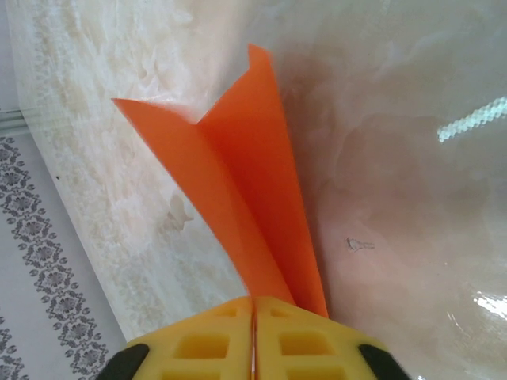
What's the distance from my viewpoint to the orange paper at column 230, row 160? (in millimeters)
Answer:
163 mm
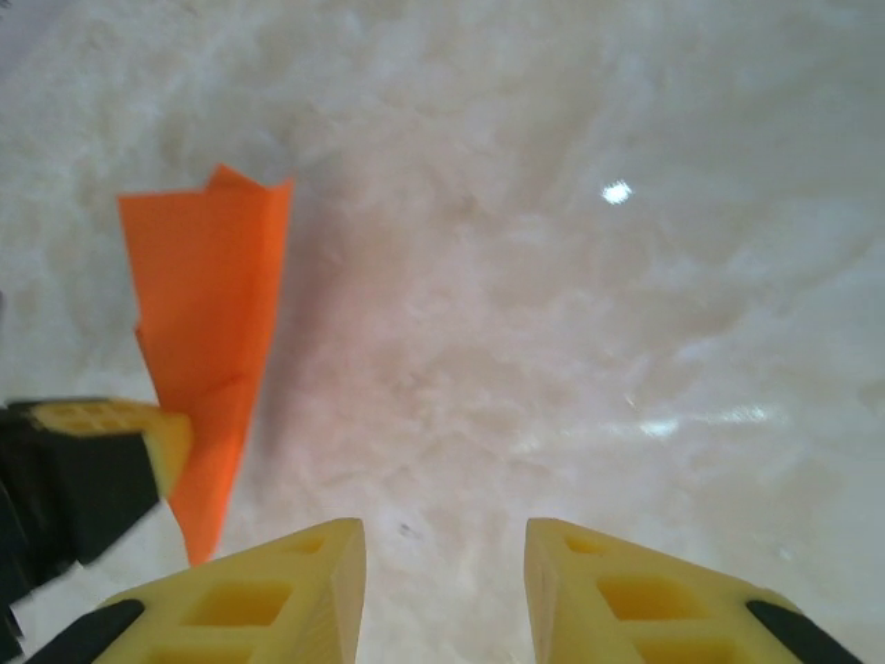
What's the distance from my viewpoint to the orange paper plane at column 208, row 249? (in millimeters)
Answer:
251 mm
